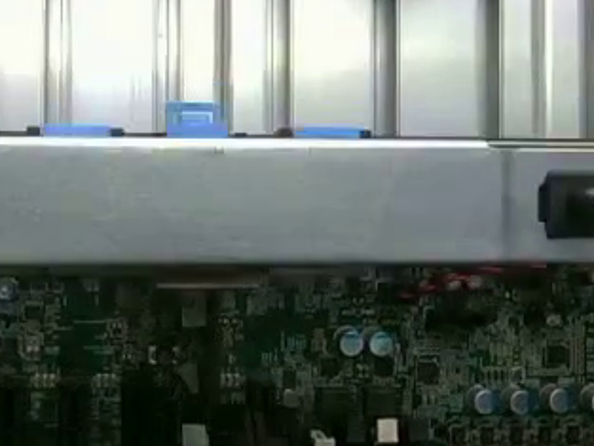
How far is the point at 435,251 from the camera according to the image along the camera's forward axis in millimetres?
106

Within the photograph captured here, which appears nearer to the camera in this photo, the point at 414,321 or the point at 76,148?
the point at 76,148

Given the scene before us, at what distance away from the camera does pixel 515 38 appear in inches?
11.45

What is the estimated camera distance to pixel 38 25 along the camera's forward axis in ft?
0.848

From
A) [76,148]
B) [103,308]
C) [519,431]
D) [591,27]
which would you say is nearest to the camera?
[76,148]

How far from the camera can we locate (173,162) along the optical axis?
0.324 ft

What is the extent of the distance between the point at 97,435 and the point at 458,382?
0.406 feet

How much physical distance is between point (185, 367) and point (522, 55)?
0.171 metres

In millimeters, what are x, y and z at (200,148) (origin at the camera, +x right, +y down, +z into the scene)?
(-13, -10, 99)

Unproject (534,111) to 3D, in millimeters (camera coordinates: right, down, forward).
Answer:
(89, -42, 292)

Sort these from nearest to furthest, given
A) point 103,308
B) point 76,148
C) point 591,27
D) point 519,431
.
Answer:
point 76,148
point 103,308
point 519,431
point 591,27

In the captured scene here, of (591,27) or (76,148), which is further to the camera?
(591,27)

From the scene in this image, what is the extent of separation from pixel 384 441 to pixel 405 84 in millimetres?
128

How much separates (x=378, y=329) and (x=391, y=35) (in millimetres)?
109

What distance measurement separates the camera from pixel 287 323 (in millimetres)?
255

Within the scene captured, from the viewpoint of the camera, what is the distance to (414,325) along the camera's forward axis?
0.262m

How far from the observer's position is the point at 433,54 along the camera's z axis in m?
0.285

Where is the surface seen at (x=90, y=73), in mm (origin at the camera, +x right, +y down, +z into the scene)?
(-75, -54, 262)

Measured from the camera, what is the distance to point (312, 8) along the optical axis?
27.7 centimetres

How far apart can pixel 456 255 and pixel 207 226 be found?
35 mm

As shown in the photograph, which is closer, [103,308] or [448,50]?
[103,308]

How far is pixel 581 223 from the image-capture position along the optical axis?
0.359 ft
